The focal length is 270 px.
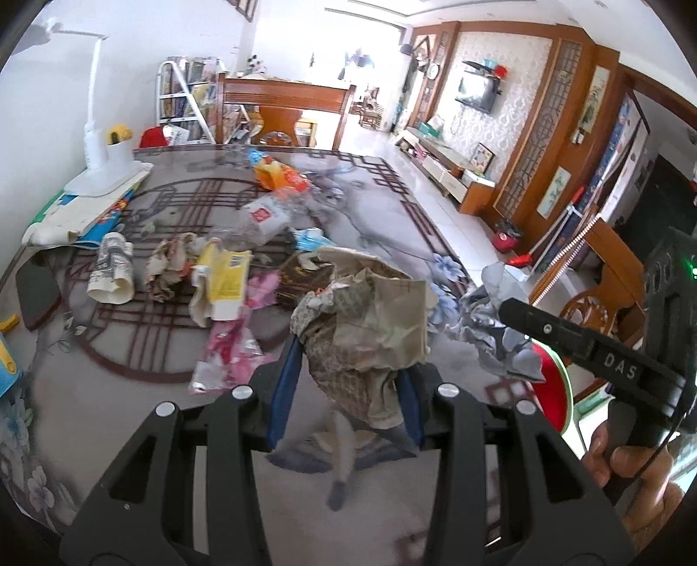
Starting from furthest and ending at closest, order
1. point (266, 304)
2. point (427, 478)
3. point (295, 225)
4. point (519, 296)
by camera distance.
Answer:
1. point (295, 225)
2. point (266, 304)
3. point (427, 478)
4. point (519, 296)

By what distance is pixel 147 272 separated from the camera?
0.229 m

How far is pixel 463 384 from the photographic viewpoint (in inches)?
10.64

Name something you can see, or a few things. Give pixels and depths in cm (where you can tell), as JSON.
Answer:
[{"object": "clear plastic bottle", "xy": [270, 218]}, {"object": "rolled newspaper", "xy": [111, 274]}, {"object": "patterned tablecloth", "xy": [131, 392], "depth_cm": 17.7}, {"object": "yellow wrapper", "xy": [227, 279], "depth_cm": 24.7}, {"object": "wooden chair", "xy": [283, 109], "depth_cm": 67.3}, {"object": "crumpled brown paper wad", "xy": [370, 322], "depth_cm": 9.7}]

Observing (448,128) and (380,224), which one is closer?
(380,224)

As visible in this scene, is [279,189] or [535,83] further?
[535,83]

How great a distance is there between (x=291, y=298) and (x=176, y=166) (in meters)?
0.497

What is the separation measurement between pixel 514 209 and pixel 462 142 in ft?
4.287

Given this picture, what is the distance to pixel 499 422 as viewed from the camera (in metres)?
0.065

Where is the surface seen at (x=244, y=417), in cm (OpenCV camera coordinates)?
(-3.1, 4.3, 6.8)

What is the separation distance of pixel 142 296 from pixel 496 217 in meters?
2.841

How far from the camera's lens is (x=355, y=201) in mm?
526

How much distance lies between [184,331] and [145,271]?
0.119m

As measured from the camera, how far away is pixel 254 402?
7.4cm

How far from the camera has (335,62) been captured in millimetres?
3771

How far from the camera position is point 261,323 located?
0.915ft

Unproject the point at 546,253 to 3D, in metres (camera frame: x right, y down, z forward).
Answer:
(1.709, -0.170, 1.826)

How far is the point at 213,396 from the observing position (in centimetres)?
20.5
